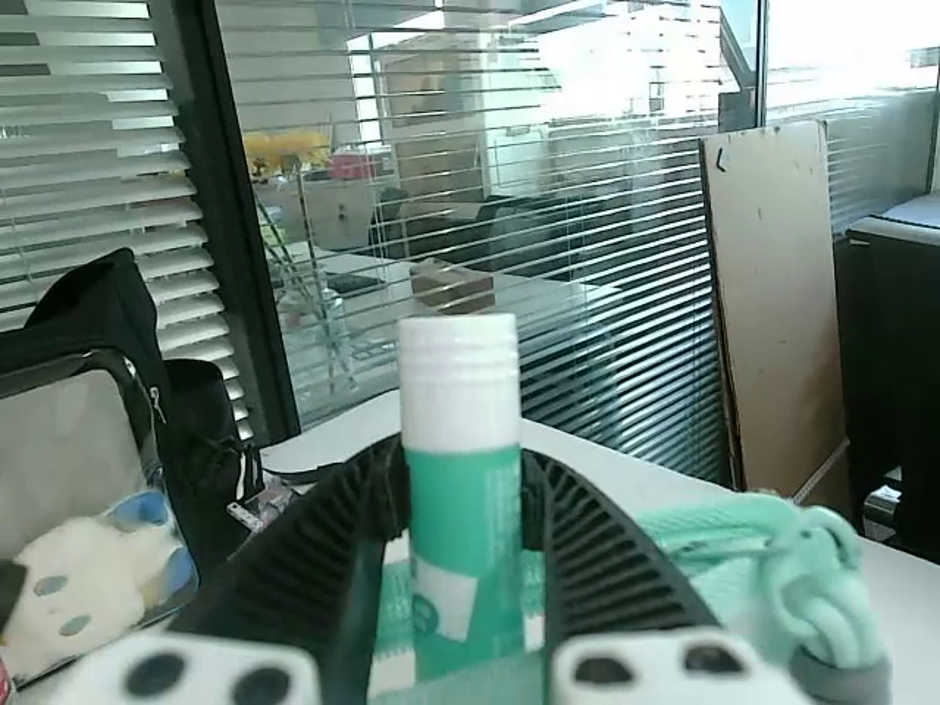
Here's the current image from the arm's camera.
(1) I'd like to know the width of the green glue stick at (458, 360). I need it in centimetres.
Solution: About 2.0 cm.
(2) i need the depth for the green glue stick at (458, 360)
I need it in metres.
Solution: 0.122 m from the camera.
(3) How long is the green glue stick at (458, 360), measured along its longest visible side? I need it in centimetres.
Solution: Roughly 6.5 cm at its longest.
